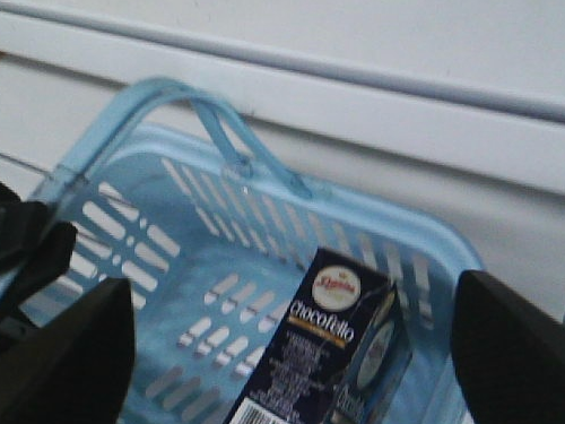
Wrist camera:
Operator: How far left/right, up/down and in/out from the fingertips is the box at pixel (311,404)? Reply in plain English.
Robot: 0.4 in to the right, 4.1 in down and 3.4 in forward, relative to the hand.
